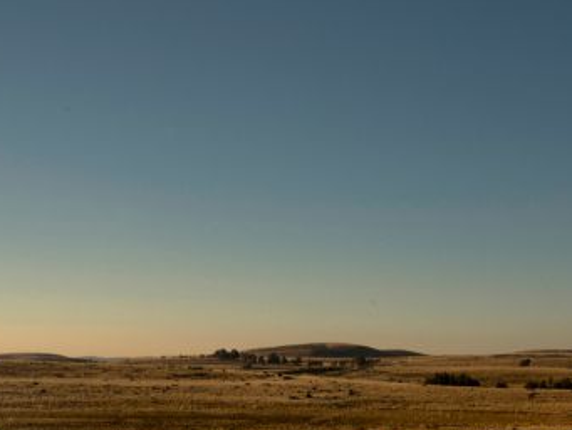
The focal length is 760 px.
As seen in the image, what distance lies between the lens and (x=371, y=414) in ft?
234

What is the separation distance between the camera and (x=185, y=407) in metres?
73.7

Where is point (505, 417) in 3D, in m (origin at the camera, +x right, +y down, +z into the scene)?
(21.06, 19.54, 71.36)

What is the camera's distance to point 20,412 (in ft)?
207

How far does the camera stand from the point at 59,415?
202ft

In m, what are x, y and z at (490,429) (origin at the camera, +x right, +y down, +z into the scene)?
(16.09, 16.94, 58.41)

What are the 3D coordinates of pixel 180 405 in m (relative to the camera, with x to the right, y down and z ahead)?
(-10.79, 19.59, 75.52)

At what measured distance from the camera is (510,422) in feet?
216

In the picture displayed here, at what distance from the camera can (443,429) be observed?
191 feet

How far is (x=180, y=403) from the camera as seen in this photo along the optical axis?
3049 inches

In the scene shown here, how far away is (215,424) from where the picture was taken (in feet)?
194

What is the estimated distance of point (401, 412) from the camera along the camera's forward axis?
74.7 metres
